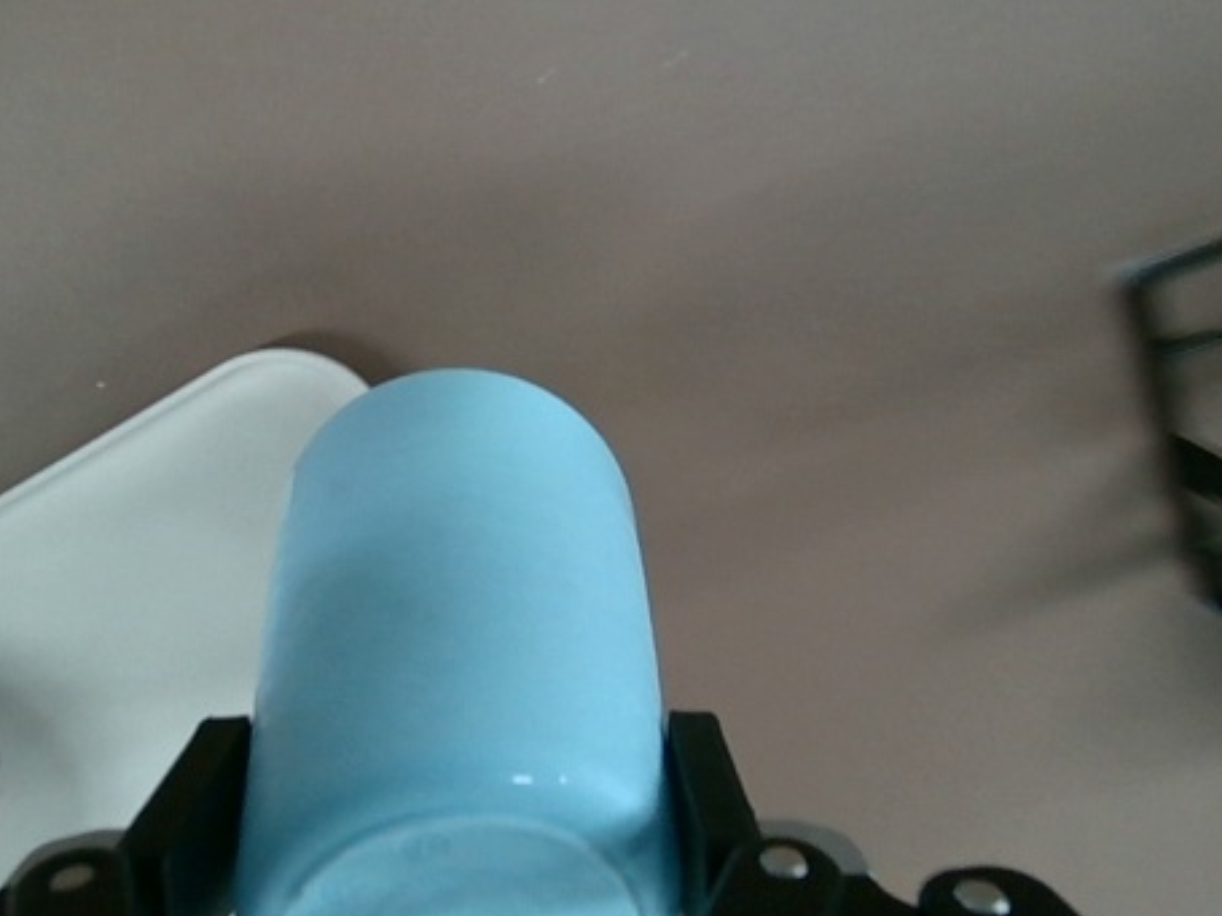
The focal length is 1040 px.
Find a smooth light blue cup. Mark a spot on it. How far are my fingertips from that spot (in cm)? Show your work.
Where the fingertips would meet: at (461, 760), depth ≈ 16.4 cm
Smooth light blue cup: at (460, 831), depth ≈ 11.6 cm
Ahead = object depth - fingertip depth = 11.6 - 16.4 = -4.8 cm
Right of the fingertips ≈ 0.3 cm
Down from the fingertips ≈ -1.0 cm
Total distance = √(ahead² + right² + down²) = √((-4.8)² + 0.3² + (-1.0)²) = 4.9 cm
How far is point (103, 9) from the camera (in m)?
0.294
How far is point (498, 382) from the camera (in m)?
0.188
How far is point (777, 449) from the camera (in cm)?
34.1
